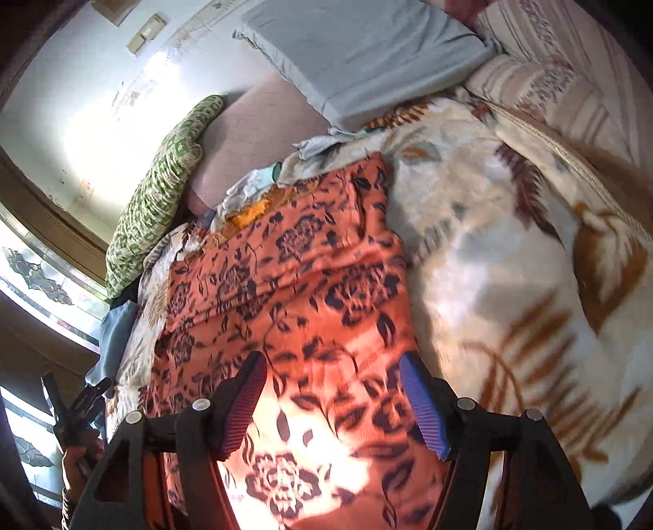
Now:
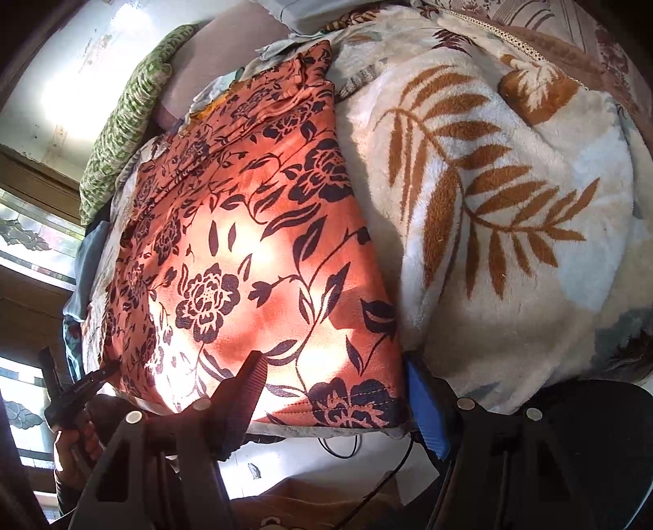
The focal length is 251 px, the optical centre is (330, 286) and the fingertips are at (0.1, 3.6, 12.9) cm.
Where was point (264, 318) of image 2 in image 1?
[348, 516]
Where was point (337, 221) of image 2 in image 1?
[425, 465]
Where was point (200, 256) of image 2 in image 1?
[266, 435]
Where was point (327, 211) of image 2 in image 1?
[415, 453]
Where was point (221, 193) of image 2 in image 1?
[287, 380]
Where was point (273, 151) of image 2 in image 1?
[345, 345]
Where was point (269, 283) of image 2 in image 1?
[353, 492]
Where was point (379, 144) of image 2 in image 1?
[467, 381]
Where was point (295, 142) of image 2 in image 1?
[371, 340]
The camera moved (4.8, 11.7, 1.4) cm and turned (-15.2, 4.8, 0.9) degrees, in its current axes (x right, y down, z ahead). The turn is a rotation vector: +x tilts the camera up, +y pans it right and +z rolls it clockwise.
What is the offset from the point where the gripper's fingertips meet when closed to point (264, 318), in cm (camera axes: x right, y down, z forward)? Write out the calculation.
Same point in image 1: (348, 516)
Lens distortion: too large to triangulate
Depth ≈ 16.3 cm
Right of the camera ≈ -4.5 cm
Down from the camera ≈ 2.1 cm
Offset = (right, down, depth) − fingertips = (-4.5, 2.1, 16.3) − (0.1, 3.6, 12.9) = (-4.6, -1.5, 3.4) cm
Between the fingers? no
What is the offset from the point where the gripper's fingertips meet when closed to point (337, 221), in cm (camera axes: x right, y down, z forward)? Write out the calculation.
Same point in image 1: (425, 465)
Lens distortion: too large to triangulate
Depth ≈ 14.6 cm
Right of the camera = (x − centre x) × depth ÷ focal length = (337 − 330) × 14.6 ÷ 251 = 0.4 cm
Down from the camera = (y − centre y) × depth ÷ focal length = (221 − 286) × 14.6 ÷ 251 = -3.8 cm
Offset = (right, down, depth) − fingertips = (0.4, -3.8, 14.6) − (0.1, 3.6, 12.9) = (0.3, -7.4, 1.7) cm
Between the fingers? no
